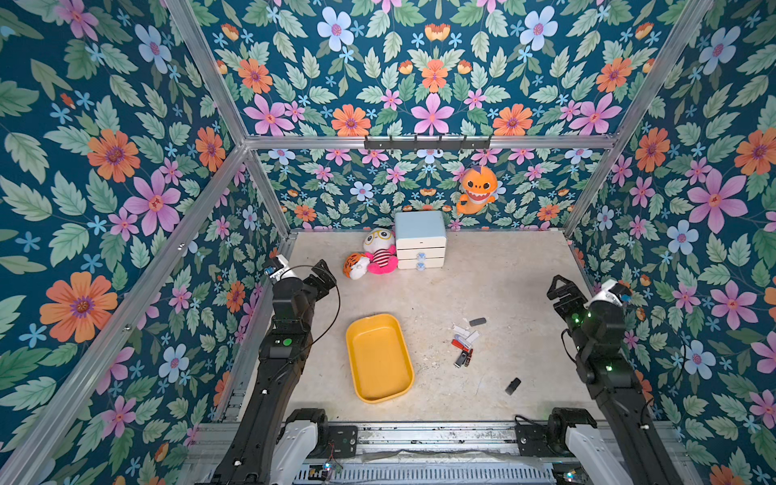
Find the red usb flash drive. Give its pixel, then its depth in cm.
(457, 343), 91.9 cm
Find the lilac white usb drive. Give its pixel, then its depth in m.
(475, 334), 0.943 m
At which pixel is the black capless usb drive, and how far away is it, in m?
(510, 389), 0.832 m
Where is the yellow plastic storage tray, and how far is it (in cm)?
(381, 369), 88.0 cm
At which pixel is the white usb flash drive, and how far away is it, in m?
(457, 330), 0.947 m
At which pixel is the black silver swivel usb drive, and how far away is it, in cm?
(464, 358), 88.5 cm
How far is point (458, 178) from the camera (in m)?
1.081
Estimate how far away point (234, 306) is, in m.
0.945
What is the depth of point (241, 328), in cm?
97.4
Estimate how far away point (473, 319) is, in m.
0.977
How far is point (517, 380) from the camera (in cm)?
85.0
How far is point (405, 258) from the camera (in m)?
1.039
